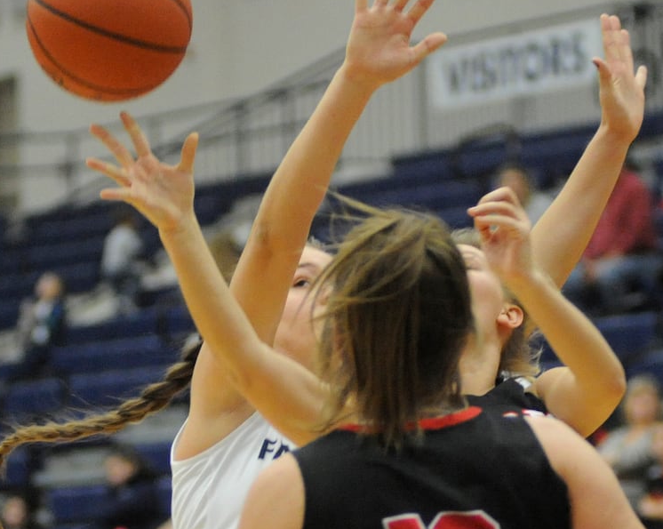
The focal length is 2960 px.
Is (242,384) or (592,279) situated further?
(592,279)

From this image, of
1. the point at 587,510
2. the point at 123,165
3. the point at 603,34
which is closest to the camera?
the point at 587,510

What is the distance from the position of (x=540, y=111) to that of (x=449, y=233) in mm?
25278

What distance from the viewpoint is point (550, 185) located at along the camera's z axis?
2292 centimetres

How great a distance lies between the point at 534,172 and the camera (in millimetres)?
23500

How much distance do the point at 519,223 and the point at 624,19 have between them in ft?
72.7

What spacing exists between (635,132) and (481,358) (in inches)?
36.6

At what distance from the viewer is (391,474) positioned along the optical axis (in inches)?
139

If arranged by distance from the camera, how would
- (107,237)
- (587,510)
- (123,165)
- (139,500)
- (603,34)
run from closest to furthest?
(587,510), (123,165), (603,34), (139,500), (107,237)

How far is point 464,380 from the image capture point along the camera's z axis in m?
4.33

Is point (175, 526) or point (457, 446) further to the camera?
point (175, 526)

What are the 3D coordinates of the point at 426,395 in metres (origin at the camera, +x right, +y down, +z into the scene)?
(0.12, 0.16, 3.63)

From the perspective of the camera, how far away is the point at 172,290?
2671 cm

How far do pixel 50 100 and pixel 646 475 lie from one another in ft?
73.2

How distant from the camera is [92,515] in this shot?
68.5ft

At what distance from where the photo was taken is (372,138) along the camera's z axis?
103 ft

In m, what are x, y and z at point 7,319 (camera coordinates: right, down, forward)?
(-3.14, 0.53, 28.78)

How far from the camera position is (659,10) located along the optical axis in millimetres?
26903

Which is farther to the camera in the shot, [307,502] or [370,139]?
[370,139]

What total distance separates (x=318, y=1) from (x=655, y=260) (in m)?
14.3

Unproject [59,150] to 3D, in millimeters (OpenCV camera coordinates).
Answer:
(-3247, -1360, 35574)

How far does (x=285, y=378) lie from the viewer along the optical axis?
4099 mm

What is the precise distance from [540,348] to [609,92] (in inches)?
37.0
